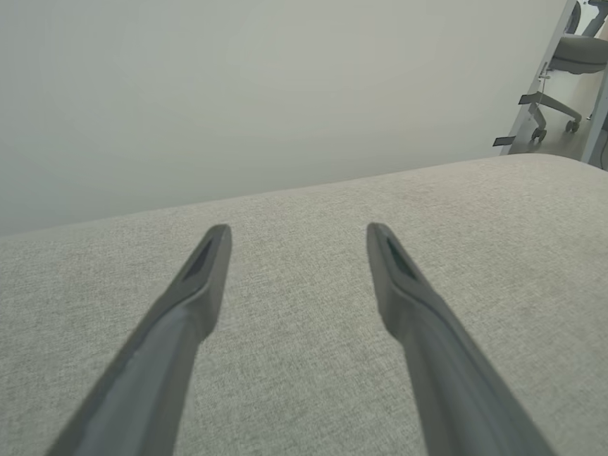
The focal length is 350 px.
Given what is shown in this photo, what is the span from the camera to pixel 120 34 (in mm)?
370

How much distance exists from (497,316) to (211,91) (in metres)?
0.41

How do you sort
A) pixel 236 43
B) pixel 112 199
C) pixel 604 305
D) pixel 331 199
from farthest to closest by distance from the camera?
pixel 112 199 > pixel 236 43 > pixel 331 199 > pixel 604 305

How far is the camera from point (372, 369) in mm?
178

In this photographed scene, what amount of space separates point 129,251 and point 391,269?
209 millimetres

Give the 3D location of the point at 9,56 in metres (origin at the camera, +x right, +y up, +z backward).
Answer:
(-0.322, 0.187, -0.339)

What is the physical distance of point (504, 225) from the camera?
315mm

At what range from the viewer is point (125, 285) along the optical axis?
20.6 cm

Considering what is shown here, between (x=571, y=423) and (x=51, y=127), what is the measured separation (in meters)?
0.54

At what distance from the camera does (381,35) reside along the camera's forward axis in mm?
502

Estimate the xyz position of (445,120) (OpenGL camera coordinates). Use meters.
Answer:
(0.267, 0.205, -0.658)

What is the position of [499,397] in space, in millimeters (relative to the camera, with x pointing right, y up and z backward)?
(33, -29, -60)

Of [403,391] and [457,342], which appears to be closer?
[457,342]

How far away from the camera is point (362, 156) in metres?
0.63

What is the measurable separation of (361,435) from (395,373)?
3.7cm

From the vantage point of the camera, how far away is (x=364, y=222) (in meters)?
0.30

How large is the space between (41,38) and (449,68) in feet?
1.95

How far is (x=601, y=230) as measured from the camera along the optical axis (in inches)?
12.86

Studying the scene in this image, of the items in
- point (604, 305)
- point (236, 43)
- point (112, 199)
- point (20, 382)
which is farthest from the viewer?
point (112, 199)

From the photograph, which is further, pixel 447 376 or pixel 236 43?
pixel 236 43

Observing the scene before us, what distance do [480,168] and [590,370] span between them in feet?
1.02

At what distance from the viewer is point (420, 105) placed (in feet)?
2.00

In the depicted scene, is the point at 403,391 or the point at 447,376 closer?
the point at 447,376
